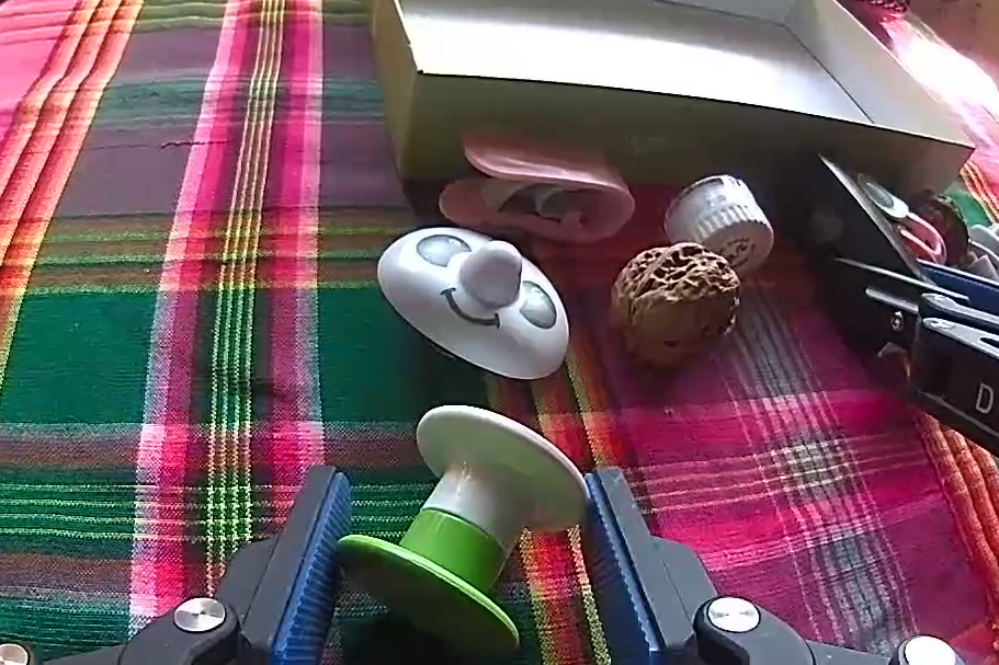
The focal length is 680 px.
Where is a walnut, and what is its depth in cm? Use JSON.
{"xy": [672, 304], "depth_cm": 14.4}
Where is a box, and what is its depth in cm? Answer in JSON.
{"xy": [684, 61], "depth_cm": 26.9}
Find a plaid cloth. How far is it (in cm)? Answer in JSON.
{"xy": [33, 328], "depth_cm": 13.8}
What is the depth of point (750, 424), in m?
0.156
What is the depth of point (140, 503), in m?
0.119
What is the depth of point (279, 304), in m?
0.155
